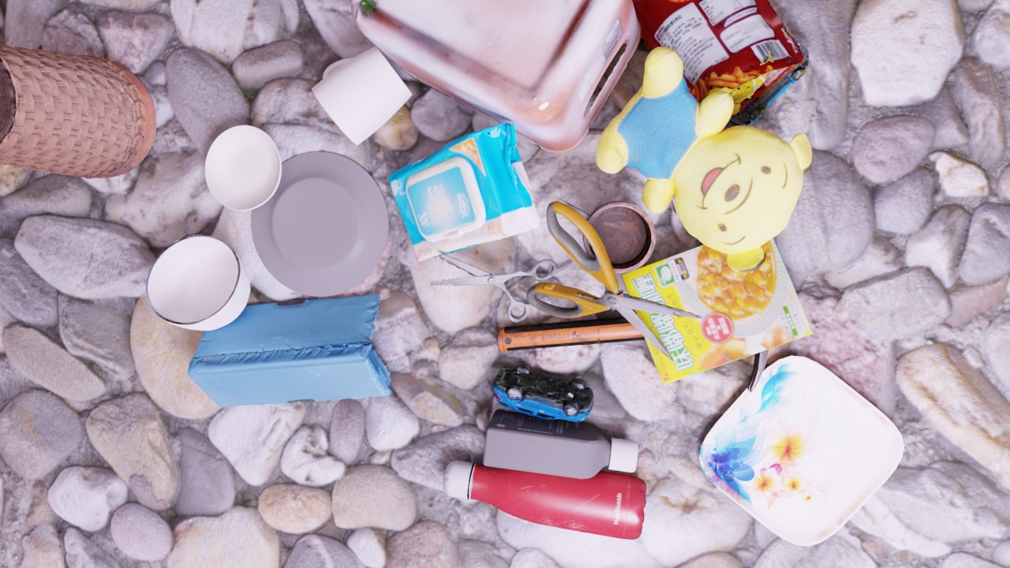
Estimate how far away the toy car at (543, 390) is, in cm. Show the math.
Edge pixels: (493, 385), (593, 402)
Actual size ≈ 12.2 cm
Apparent size = √((593 - 493)² + (402 - 385)²) = 101 px
Focal length ≈ 720 px
Depth = focal length · actual size / apparent size = 720 · 12.2 / 101 = 87.0 cm
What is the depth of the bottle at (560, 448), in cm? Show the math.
Edge pixels: (485, 436), (637, 458)
Actual size ≈ 17.9 cm
Apparent size = √((637 - 485)² + (458 - 436)²) = 154 px
Depth = focal length · actual size / apparent size = 720 · 17.9 / 154 = 83.7 cm
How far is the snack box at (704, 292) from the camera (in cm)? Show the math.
Edge pixels: (647, 345), (796, 292)
Actual size ≈ 17.5 cm
Apparent size = √((796 - 647)² + (345 - 292)²) = 158 px
Depth = focal length · actual size / apparent size = 720 · 17.5 / 158 = 79.7 cm
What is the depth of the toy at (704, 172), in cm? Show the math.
Edge pixels: (616, 115), (787, 226)
Actual size ≈ 20.8 cm
Apparent size = √((787 - 616)² + (226 - 115)²) = 204 px
Depth = focal length · actual size / apparent size = 720 · 20.8 / 204 = 73.4 cm
